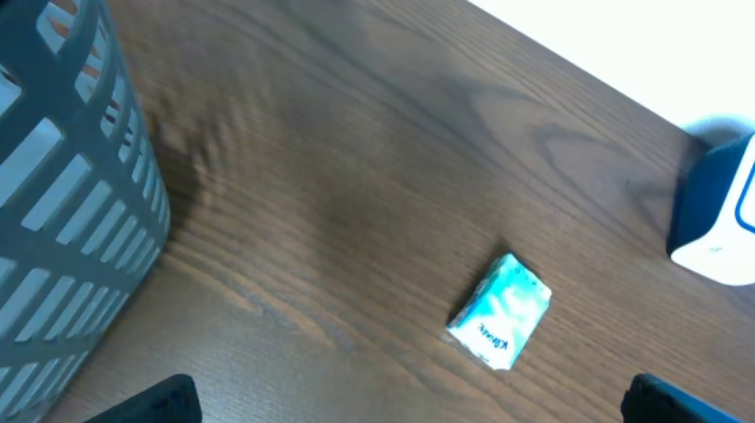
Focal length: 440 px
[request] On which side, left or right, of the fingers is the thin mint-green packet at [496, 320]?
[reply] right
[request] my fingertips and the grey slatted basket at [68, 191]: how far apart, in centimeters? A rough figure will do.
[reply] 18
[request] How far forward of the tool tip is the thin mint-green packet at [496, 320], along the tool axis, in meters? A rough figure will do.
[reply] 0.20
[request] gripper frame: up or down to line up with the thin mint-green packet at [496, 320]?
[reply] down
